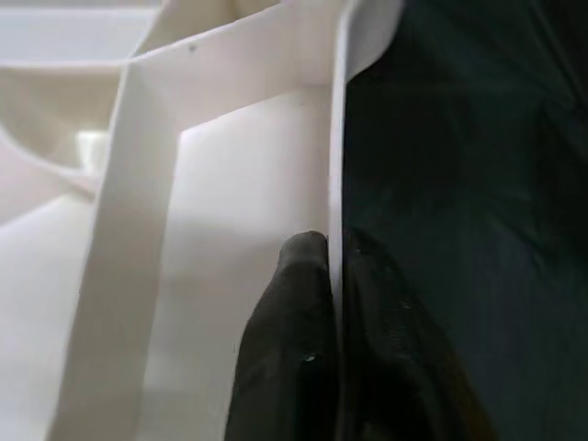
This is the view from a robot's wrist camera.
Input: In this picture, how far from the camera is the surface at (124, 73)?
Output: ~5.1 inches
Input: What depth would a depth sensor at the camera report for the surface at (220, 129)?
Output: ~5.9 inches
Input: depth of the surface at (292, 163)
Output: ~5.4 inches
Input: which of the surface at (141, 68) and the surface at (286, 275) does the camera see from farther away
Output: the surface at (141, 68)
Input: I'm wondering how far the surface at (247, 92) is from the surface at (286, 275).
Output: ~4.1 inches
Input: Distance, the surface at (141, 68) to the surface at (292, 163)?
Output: ~2.4 inches
